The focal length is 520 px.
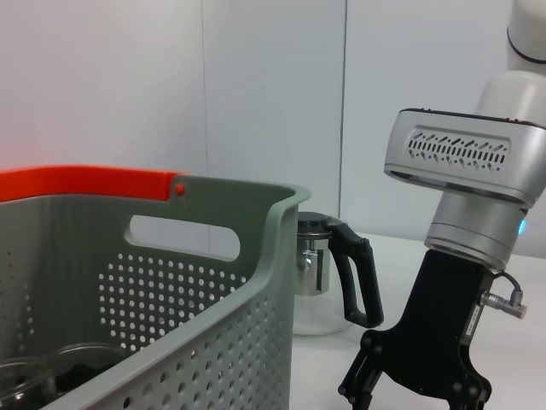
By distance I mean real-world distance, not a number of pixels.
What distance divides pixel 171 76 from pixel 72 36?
0.125 metres

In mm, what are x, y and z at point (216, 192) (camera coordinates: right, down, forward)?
(-38, -12, 383)

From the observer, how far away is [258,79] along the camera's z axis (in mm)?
706

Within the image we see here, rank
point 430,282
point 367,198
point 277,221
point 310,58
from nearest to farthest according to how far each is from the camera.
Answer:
point 277,221, point 430,282, point 310,58, point 367,198

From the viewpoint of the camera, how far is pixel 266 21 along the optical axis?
2.320 feet

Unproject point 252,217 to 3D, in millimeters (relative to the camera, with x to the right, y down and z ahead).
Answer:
(-11, 6, 368)

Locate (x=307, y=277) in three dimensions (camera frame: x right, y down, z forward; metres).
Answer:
(0.042, 0.072, 0.549)

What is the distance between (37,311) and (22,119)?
159mm

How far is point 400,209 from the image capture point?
2.981ft

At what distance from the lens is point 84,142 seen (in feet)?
1.580

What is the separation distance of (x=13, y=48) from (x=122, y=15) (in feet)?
0.399

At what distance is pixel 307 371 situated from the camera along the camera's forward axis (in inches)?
19.04

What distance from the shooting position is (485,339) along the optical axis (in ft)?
1.795

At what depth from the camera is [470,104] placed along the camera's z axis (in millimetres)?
820

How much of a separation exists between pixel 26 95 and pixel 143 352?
12.32 inches

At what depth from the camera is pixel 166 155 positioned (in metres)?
0.571

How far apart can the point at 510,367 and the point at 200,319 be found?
0.383 meters

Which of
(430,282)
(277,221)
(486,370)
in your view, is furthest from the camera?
(486,370)

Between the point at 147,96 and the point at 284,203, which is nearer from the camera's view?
the point at 284,203

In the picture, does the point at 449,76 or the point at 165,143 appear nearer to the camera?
the point at 165,143

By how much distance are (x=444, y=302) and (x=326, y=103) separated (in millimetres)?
590

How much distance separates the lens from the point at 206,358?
0.239 metres

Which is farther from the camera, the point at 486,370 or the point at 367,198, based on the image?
the point at 367,198
